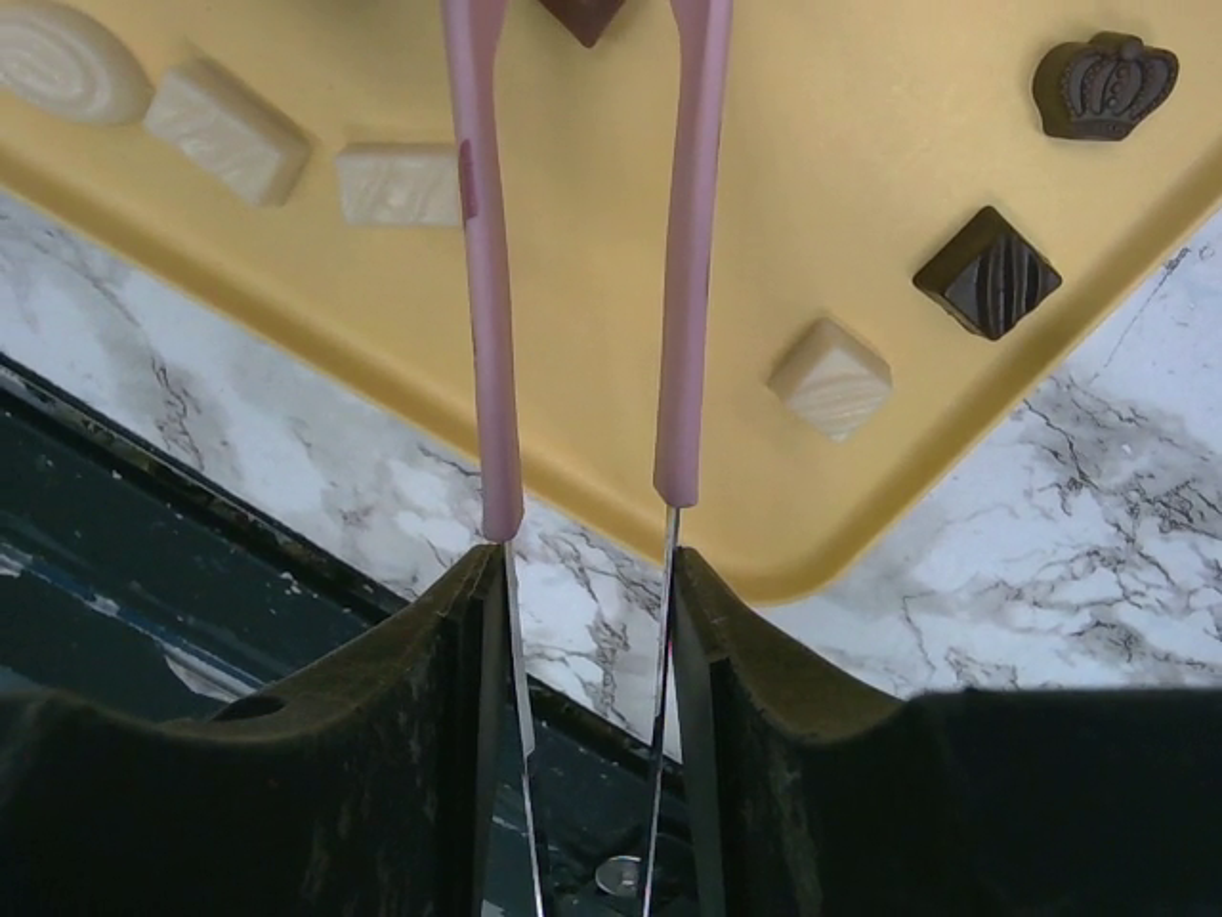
direct distance the yellow tray @ (875, 125)–the block @ (201, 113): 17.3 cm
the chocolate @ (986, 276) grip opening: 2.8 cm
width of the block @ (201, 113) in scene: 2.4 cm
the chocolate @ (986, 276) distance from viewpoint: 19.3 cm
